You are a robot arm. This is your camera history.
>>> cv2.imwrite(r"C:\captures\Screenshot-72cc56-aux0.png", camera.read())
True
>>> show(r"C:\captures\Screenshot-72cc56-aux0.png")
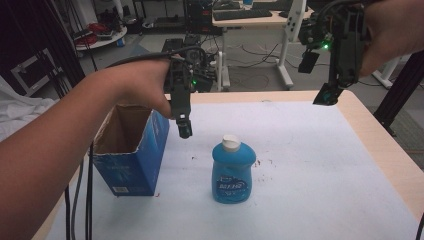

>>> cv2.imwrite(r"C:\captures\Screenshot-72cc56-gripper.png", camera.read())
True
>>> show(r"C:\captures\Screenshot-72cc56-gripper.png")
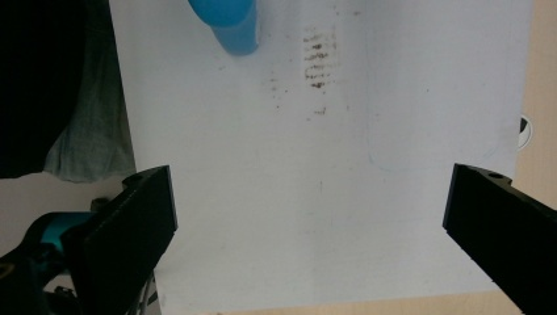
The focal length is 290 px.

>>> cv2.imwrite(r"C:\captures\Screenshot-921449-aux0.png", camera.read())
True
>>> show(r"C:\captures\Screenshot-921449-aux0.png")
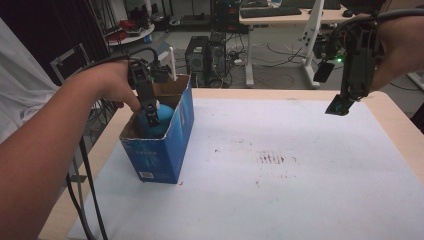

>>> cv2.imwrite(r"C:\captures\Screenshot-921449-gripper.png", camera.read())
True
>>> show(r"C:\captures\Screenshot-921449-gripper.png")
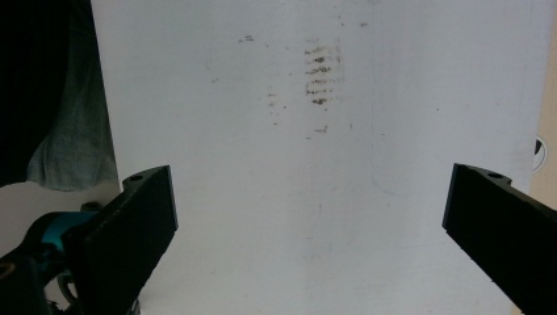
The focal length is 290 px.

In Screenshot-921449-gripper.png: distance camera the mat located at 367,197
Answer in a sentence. The camera is separated from the mat located at 367,197 by 13.9in.
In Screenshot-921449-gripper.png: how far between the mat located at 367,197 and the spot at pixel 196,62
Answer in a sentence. The real-world distance between the mat located at 367,197 and the spot at pixel 196,62 is approximately 10.0in.
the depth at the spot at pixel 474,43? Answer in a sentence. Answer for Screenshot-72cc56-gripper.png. The distance from the camera to the spot at pixel 474,43 is 13.8in.
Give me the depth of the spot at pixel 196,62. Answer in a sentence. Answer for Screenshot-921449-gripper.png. The photo places the spot at pixel 196,62 at a depth of 12.3in.
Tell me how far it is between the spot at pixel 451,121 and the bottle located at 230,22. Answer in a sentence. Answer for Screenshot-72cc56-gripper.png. The spot at pixel 451,121 and the bottle located at 230,22 are 12.3in apart.
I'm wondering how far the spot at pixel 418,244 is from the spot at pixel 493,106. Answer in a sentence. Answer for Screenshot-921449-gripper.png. The direct distance between the spot at pixel 493,106 and the spot at pixel 418,244 works out to 7.5in.
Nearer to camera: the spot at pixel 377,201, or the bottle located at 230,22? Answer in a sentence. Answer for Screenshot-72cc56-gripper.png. Between the spot at pixel 377,201 and the bottle located at 230,22, the lens is nearest to the bottle located at 230,22.
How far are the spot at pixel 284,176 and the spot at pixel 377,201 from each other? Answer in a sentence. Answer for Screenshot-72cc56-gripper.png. A string stretched from the spot at pixel 284,176 to the spot at pixel 377,201 would measure 5.2in.
